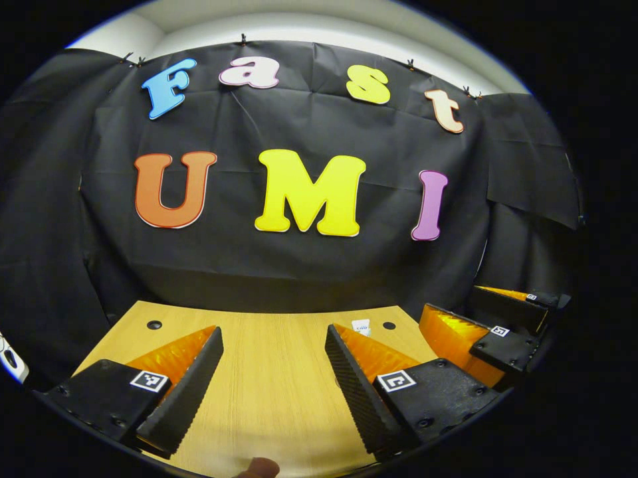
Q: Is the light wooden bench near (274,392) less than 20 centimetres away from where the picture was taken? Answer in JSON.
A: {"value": false}
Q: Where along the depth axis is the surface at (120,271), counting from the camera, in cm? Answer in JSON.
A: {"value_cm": 46.5}
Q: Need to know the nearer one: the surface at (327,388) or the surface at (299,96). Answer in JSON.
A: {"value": "surface at (327,388)"}
